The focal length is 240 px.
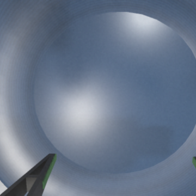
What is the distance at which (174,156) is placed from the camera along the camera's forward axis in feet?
0.776

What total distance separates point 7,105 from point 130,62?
114 mm

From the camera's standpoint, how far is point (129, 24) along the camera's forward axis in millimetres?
201

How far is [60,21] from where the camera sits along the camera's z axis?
0.200m

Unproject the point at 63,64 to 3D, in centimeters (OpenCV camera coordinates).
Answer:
(-3.0, -2.9, 21.3)

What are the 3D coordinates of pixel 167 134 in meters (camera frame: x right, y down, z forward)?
(0.067, 0.035, 0.230)

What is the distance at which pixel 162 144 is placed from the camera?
234mm

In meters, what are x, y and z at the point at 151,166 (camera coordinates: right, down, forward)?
(0.053, 0.069, 0.242)

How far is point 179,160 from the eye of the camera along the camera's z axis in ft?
0.773

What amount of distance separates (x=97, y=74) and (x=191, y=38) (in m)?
0.086

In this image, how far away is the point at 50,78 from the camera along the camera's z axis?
0.713ft

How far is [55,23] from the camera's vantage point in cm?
20.1

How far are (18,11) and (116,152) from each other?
151 millimetres

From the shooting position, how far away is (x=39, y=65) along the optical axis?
0.703ft

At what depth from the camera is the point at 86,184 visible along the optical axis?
9.63 inches
